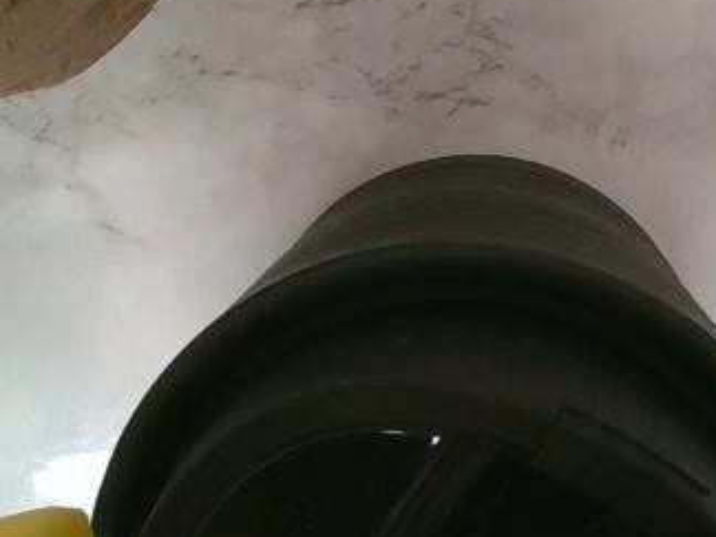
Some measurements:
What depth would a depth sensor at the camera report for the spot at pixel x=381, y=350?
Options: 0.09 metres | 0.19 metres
0.09 metres
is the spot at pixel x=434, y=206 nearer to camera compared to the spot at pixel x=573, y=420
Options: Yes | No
No
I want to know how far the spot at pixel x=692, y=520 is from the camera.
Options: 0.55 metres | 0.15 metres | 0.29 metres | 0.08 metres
0.08 metres
